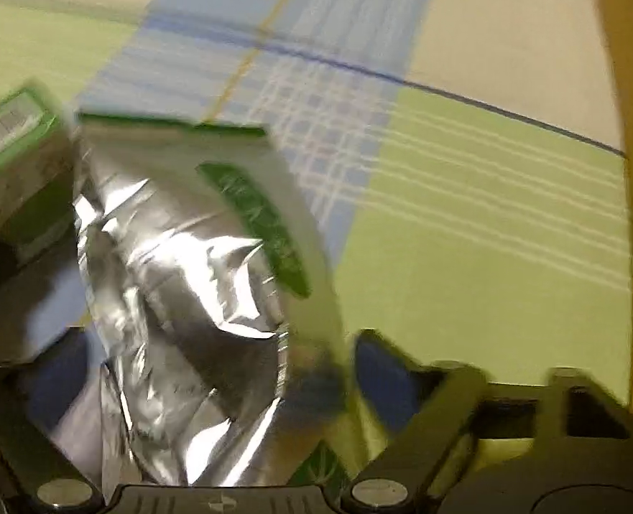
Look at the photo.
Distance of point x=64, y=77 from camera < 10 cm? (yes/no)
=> No
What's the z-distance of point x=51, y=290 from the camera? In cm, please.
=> The z-distance from the camera to point x=51, y=290 is 18.6 cm.
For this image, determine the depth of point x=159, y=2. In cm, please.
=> From the viewpoint of this photo, point x=159, y=2 is 27.2 cm away.
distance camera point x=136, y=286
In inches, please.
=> Measured from the camera, point x=136, y=286 is 4.8 in away.
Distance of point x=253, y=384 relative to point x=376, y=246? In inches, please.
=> Straight-line distance, point x=376, y=246 to point x=253, y=384: 4.2 in.
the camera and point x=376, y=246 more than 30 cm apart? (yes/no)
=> No
